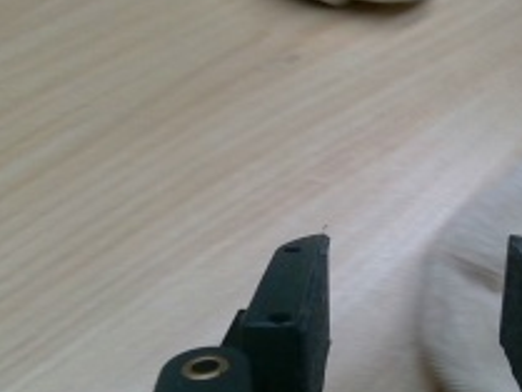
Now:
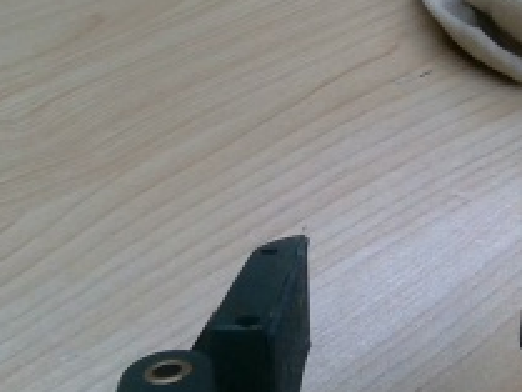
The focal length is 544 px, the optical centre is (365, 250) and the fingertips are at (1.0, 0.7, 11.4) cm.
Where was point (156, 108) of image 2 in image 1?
[11, 115]
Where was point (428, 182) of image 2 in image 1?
[288, 169]
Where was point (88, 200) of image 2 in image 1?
out of view
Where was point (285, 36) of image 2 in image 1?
[152, 30]
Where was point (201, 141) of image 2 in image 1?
[56, 146]
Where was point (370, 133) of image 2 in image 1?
[232, 124]
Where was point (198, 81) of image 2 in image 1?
[58, 83]
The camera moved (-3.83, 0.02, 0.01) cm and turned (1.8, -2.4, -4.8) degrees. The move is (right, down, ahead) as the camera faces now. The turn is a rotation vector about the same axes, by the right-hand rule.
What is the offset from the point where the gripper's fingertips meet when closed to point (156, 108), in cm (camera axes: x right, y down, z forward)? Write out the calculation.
Same point in image 1: (11, 115)
Lens distortion: small
With the camera's turn undone = (11, 115) rotated by (-1.8, 2.4, 4.8) degrees = (56, 109)
Disparity in x = 56 - 156 = -100 px
Pixels from centre = 56 - 365 = -309 px
Depth = (focal length * move right - pixels from centre * move ahead) / disparity = (544 * (-3.83) - (-309) * 0.01) / (-100) = (-2083.52 - (-3.09)) / (-100) = -2080.43 / (-100) = 20.8 cm
Right of the camera = (x - centre x) * depth / focal length = (156 - 365) * 20.8 / 544 = -8.0 cm
Down from the camera = (y - centre y) * depth / focal length = (108 - 250) * 20.8 / 544 = -5.4 cm
From the fingertips = (right, down, depth) - fingertips = (-8.0, -5.4, 20.8) - (1.0, 0.7, 11.4) = (-9.0, -6.1, 9.4) cm
Between the fingers? no
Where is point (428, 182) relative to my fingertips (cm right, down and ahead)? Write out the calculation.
Same point in image 1: (288, 169)
Lens distortion: small
With the camera's turn undone = (288, 169) rotated by (-1.8, 2.4, 4.8) degrees = (318, 182)
Disparity in x = 318 - 428 = -110 px
Pixels from centre = 318 - 365 = -47 px
Depth = (focal length * move right - pixels from centre * move ahead) / disparity = (544 * (-3.83) - (-47) * 0.01) / (-110) = (-2083.52 - (-0.47)) / (-110) = -2083.05 / (-110) = 18.9 cm
Right of the camera = (x - centre x) * depth / focal length = (428 - 365) * 18.9 / 544 = 2.2 cm
Down from the camera = (y - centre y) * depth / focal length = (182 - 250) * 18.9 / 544 = -2.4 cm
From the fingertips = (right, down, depth) - fingertips = (2.2, -2.4, 18.9) - (1.0, 0.7, 11.4) = (1.2, -3.1, 7.5) cm
Between the fingers? no
